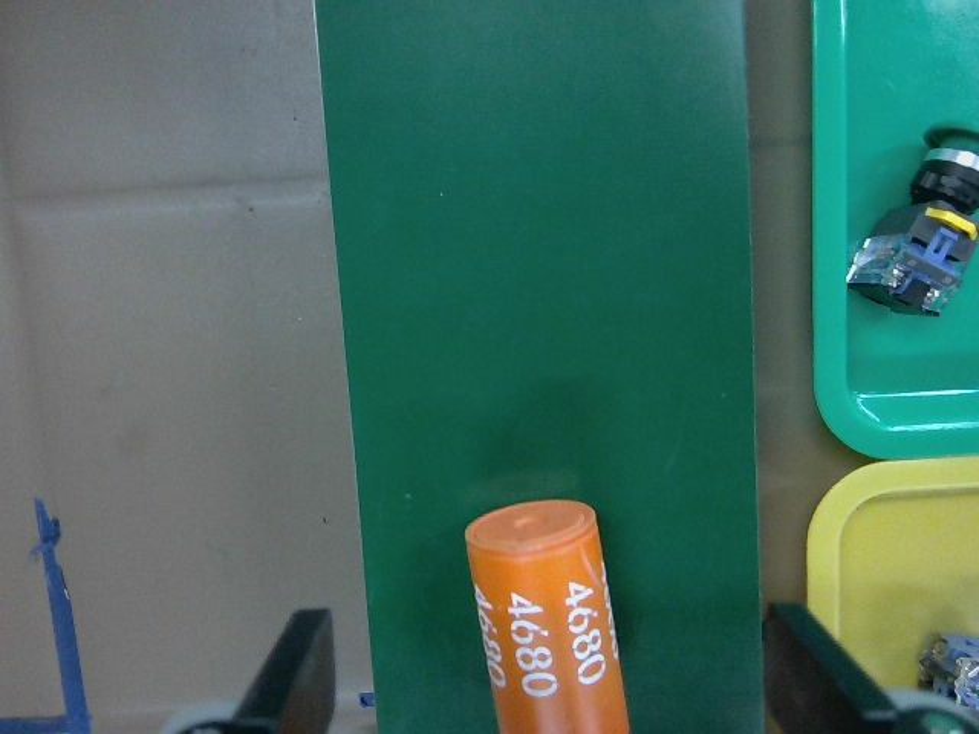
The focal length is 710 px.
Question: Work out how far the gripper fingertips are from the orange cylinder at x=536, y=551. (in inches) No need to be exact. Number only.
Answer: 2

